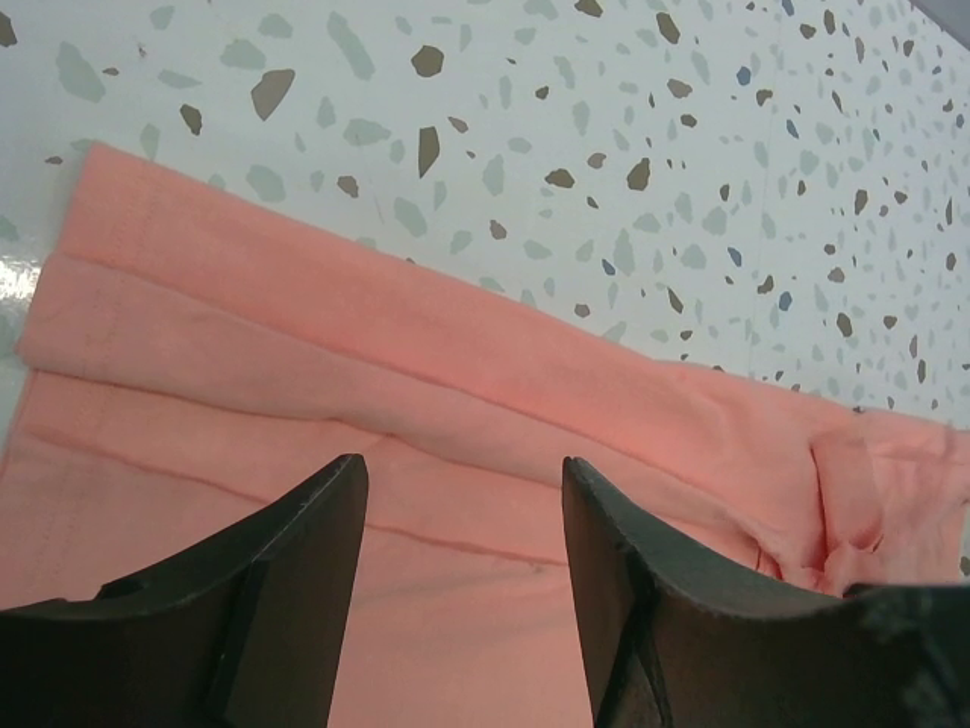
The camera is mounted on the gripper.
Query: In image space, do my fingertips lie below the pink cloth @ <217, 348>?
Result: Yes.
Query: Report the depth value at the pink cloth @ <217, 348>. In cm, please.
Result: It's 24.0 cm away.
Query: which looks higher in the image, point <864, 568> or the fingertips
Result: The fingertips are higher in the image.
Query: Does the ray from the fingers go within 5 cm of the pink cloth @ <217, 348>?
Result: No
